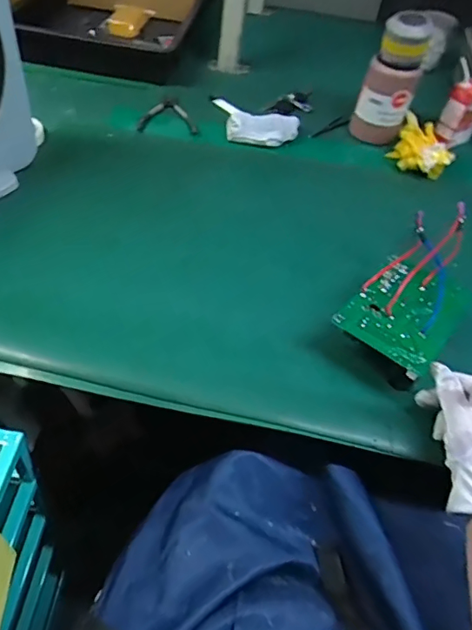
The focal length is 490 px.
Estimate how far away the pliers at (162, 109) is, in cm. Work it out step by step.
Opposite edges: (137, 126), (198, 130)
Physical size across the line of sight: about 11.3 cm
Apparent size = sqrt((198 - 137)^2 + (130 - 126)^2) = 61 px
Depth = focal length * physical size / apparent size = 490 * 11.3 / 61 = 90.8 cm
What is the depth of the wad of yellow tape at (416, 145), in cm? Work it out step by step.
Opposite edges: (400, 130), (454, 160)
Physical size across the line of sight: about 10.6 cm
Apparent size = sqrt((454 - 400)^2 + (160 - 130)^2) = 62 px
Depth = focal length * physical size / apparent size = 490 * 10.6 / 62 = 83.8 cm
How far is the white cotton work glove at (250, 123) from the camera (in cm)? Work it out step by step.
Opposite edges: (211, 101), (299, 122)
Physical size across the line of sight: about 16.7 cm
Apparent size = sqrt((299 - 211)^2 + (122 - 101)^2) = 90 px
Depth = focal length * physical size / apparent size = 490 * 16.7 / 90 = 90.9 cm
